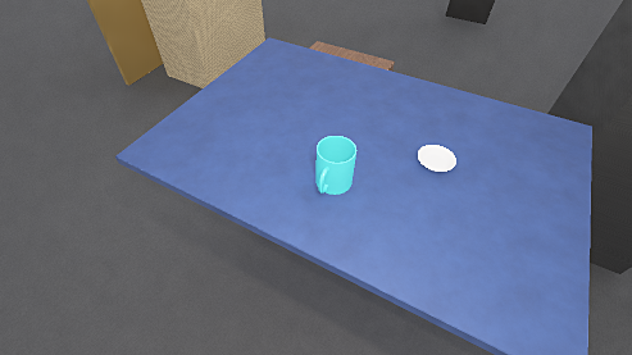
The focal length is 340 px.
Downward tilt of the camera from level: 49°
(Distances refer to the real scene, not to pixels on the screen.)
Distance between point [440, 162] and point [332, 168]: 32 cm
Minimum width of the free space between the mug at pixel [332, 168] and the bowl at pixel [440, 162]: 18 cm
